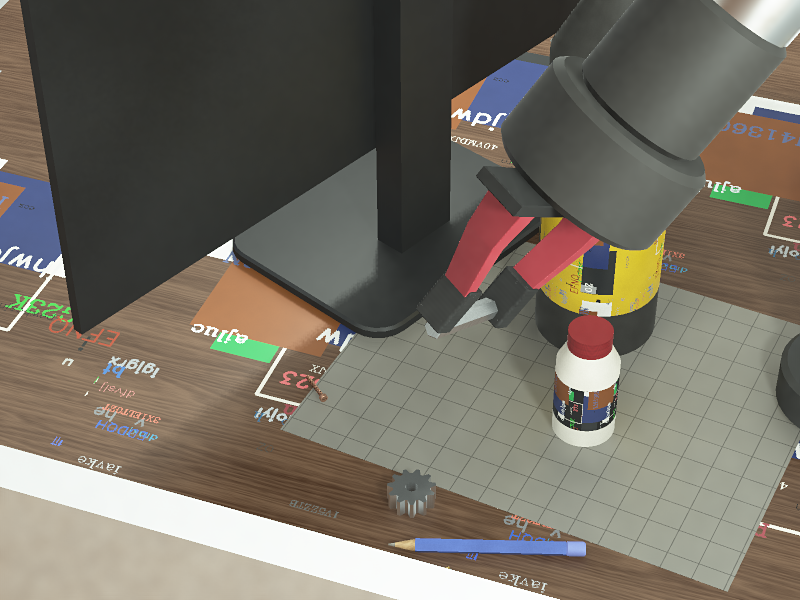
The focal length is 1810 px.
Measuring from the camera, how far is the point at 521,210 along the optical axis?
693 mm

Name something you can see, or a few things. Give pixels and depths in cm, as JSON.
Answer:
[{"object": "gear", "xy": [411, 493], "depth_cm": 118.0}, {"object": "pencil", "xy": [493, 547], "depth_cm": 115.1}]

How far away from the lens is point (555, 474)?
1.209 m

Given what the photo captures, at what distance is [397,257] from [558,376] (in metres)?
0.212

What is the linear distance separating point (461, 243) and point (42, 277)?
70.5 centimetres

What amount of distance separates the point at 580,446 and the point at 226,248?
1.100 feet

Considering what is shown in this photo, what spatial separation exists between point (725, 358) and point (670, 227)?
0.502ft

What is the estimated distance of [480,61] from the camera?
1383mm

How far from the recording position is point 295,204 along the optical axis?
141.8 cm

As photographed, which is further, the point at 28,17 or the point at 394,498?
the point at 394,498

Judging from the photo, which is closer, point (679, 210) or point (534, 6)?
point (679, 210)

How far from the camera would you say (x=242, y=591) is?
686 millimetres

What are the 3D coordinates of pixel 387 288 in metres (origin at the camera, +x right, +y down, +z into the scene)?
(-0.009, -0.009, 1.340)

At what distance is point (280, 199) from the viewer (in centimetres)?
127.1

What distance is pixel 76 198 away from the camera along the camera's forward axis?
3.653ft

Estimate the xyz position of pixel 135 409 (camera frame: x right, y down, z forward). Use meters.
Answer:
(-0.184, 0.076, 1.259)

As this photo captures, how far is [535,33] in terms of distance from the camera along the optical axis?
1.424 meters
